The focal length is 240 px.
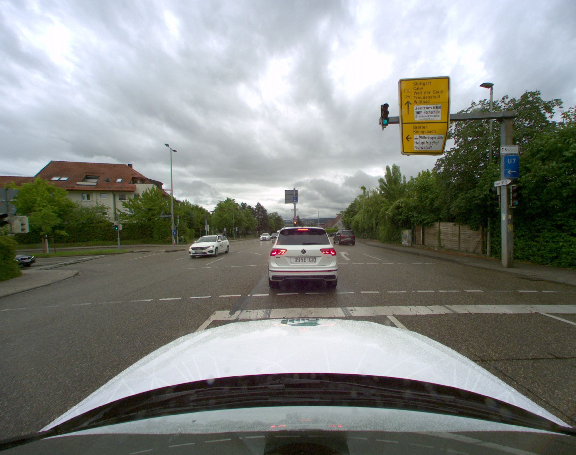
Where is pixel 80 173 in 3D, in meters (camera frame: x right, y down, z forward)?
(-35.49, -9.08, 42.15)

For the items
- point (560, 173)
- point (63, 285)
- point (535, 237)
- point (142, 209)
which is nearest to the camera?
point (560, 173)

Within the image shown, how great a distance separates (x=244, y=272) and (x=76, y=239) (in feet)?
124

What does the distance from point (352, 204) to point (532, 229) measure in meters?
38.7

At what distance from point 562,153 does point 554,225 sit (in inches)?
130

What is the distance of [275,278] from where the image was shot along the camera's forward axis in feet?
18.5

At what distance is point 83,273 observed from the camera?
11656 millimetres

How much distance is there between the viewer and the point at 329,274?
5601 mm

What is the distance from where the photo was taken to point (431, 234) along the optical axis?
17.4 metres

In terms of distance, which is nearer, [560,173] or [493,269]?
[560,173]

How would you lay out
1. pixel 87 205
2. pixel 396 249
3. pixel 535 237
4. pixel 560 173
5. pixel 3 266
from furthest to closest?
pixel 87 205 > pixel 396 249 > pixel 3 266 > pixel 535 237 > pixel 560 173

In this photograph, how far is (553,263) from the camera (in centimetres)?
872

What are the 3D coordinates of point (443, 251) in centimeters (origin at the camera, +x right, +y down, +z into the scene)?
(1039, 157, 1536)

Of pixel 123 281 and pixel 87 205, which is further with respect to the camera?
pixel 87 205

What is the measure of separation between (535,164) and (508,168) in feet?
3.53

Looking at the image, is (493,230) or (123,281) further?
(493,230)

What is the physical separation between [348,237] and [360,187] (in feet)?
61.9

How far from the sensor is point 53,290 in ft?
25.2

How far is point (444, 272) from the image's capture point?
8.37 meters

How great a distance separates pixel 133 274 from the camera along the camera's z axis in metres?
10.00

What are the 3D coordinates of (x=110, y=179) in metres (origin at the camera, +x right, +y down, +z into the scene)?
(-30.41, -8.06, 42.06)

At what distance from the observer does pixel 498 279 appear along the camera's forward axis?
7156mm

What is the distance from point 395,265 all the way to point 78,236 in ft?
136
